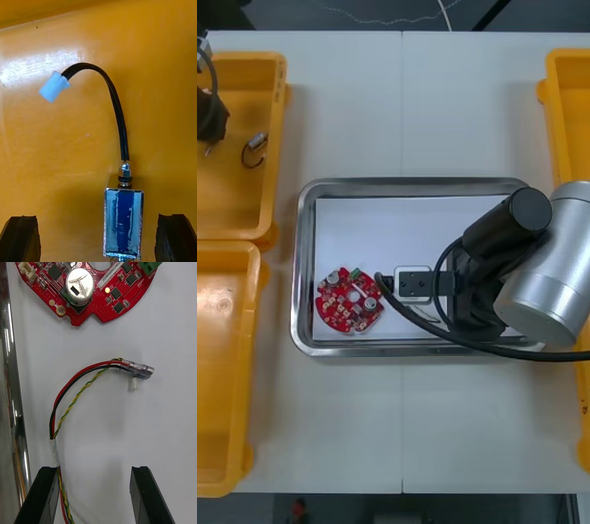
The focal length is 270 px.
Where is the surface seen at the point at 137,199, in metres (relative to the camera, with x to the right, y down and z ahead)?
(0.016, 0.027, 0.110)

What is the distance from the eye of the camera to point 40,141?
0.403ft

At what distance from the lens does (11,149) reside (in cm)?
12.5

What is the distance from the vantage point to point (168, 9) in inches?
4.24

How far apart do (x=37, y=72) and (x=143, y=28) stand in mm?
51

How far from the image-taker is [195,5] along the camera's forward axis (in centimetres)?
10.7

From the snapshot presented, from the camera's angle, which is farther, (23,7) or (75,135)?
(75,135)

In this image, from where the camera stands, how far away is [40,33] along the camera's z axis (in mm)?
113

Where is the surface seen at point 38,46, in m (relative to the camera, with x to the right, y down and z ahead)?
(-0.027, -0.038, 0.114)

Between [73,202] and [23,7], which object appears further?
[73,202]

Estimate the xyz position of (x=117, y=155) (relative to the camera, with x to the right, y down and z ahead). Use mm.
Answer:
(8, 11, 122)

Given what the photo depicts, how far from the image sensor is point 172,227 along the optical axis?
9.5 cm

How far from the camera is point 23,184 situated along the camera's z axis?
0.418ft

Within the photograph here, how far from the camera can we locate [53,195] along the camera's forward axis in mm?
127

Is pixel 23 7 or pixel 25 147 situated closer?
pixel 23 7

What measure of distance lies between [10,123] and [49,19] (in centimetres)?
5.0

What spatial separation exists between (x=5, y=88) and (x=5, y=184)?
0.147ft

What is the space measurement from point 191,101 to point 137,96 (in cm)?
2.4

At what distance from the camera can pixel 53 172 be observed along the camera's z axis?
0.411 feet

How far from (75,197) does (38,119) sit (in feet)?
0.131

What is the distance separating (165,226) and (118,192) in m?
0.023
